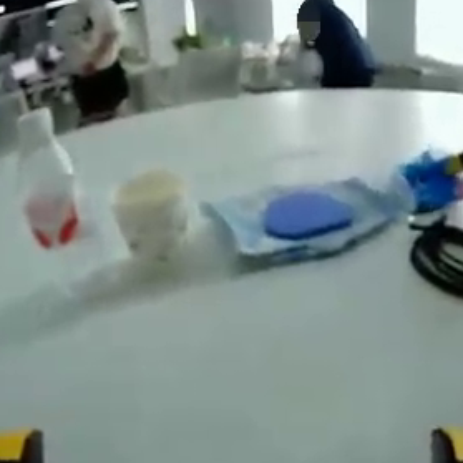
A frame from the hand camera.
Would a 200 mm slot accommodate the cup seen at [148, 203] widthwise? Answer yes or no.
yes
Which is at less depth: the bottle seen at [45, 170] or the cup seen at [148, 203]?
bottle
